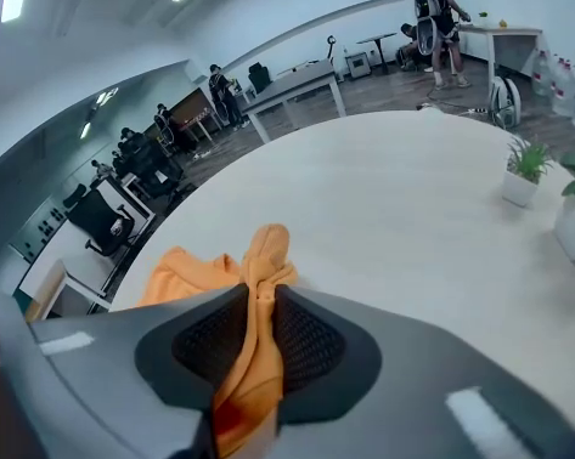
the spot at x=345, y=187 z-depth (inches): 13
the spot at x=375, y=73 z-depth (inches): 109
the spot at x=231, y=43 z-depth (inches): 107
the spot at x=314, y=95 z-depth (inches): 129
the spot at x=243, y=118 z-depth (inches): 167
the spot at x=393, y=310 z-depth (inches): 7
